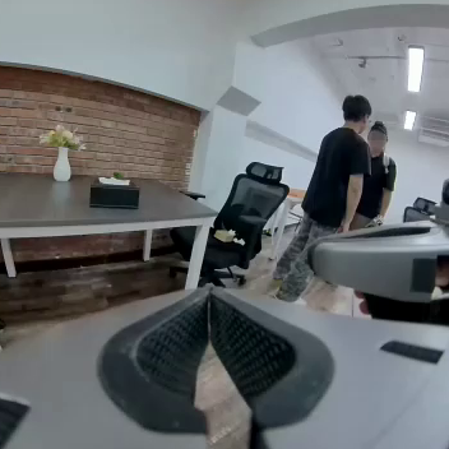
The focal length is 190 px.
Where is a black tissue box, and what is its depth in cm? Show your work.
Pixel: (116, 197)
Opposite edges: (91, 192), (138, 197)
Span in the image = √((138 − 91)² + (197 − 192)²) = 47 px
Physical span ≈ 19.8 cm
Distance from the camera = focal length × physical span / span in the image = 190 × 19.8 / 47 = 80.0 cm
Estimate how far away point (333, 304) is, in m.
1.533
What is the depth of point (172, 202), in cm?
105.1
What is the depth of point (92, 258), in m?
1.402
